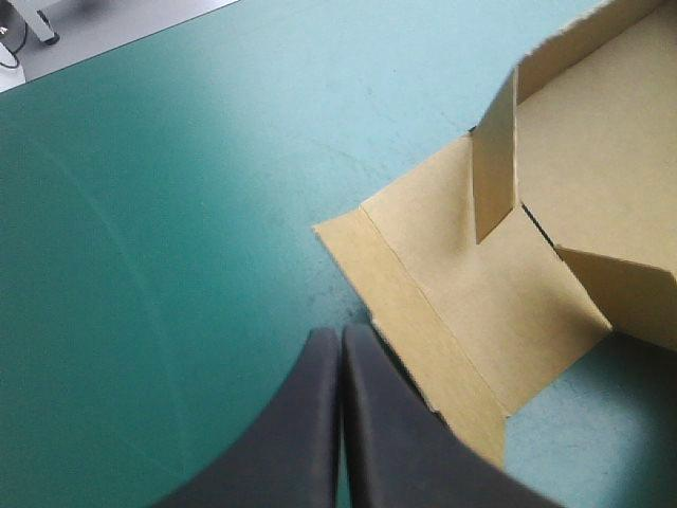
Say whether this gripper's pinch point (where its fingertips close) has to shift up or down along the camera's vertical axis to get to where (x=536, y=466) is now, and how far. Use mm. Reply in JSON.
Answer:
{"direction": "down", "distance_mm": 121}

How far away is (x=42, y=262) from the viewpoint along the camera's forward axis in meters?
0.435

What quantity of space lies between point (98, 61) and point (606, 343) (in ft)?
1.724

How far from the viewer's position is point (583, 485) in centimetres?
33.1

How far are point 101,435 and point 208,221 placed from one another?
0.577 ft

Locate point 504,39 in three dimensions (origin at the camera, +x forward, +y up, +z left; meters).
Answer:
(0.506, 0.180, -0.164)

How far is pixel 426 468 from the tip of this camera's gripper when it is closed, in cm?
5.5

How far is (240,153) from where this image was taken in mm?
470

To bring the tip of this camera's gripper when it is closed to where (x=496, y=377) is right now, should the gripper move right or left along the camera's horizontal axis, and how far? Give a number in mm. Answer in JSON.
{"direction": "right", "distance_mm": 110}

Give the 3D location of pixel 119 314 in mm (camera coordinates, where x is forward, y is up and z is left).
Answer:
(408, -68, 166)

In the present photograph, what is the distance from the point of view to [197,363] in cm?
38.5

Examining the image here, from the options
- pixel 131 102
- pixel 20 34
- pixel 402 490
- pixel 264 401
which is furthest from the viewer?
pixel 20 34

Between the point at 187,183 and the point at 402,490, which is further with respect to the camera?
the point at 187,183

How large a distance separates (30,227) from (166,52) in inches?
8.53

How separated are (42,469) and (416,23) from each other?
492 mm

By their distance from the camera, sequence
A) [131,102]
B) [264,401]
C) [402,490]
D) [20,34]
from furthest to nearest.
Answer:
[20,34] > [131,102] > [264,401] > [402,490]

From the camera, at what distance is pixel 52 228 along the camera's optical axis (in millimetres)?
451

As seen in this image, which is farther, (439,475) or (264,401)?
(264,401)

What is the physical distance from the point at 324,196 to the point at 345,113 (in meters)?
0.090

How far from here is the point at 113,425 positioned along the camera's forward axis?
1.213 ft

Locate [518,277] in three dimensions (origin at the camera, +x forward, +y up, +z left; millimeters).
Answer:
(378, -36, -134)

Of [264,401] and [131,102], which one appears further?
[131,102]

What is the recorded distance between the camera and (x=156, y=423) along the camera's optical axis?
1.208ft

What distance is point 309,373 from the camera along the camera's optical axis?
94mm

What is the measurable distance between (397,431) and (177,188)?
1.359 feet

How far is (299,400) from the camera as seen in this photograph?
0.085 m

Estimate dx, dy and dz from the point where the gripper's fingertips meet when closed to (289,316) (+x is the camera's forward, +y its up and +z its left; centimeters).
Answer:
(27.6, -3.6, 3.5)
